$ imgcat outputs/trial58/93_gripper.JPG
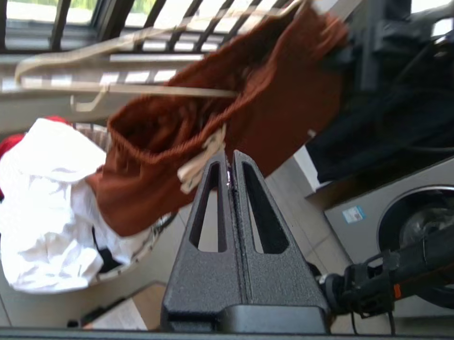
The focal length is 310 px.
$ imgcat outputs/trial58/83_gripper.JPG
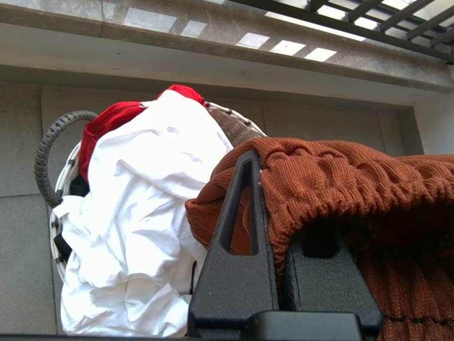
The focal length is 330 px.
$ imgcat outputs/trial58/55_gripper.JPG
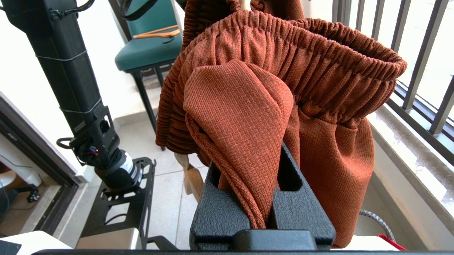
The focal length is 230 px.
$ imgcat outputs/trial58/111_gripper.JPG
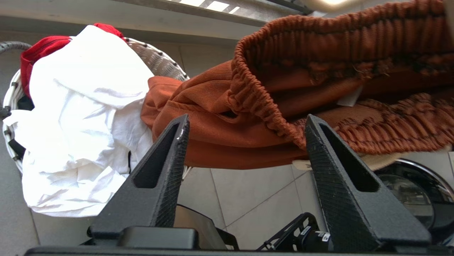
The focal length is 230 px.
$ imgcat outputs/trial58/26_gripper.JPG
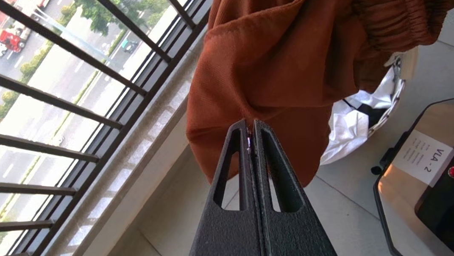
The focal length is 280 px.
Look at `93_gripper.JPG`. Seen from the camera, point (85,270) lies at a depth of 0.58 metres.
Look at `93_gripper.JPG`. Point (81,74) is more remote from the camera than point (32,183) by 0.35 metres.
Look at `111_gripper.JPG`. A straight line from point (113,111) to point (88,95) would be 0.05 metres long.
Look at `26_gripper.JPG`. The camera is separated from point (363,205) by 0.87 metres.
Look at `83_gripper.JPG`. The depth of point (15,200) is 0.72 metres.
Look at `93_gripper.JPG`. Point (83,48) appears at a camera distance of 0.88 metres.
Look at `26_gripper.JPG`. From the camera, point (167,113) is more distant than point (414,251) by 0.35 metres.
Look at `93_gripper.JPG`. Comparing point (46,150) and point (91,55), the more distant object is point (91,55).
